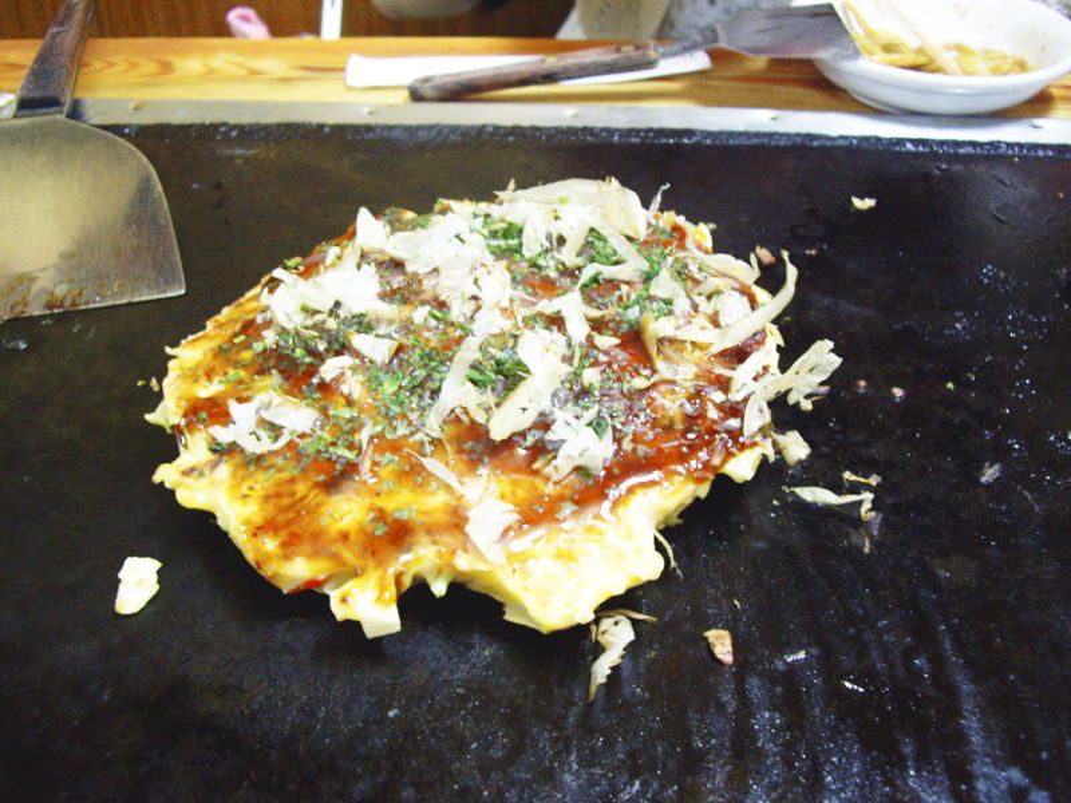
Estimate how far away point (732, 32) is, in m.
0.570
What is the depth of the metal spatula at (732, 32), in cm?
58.2
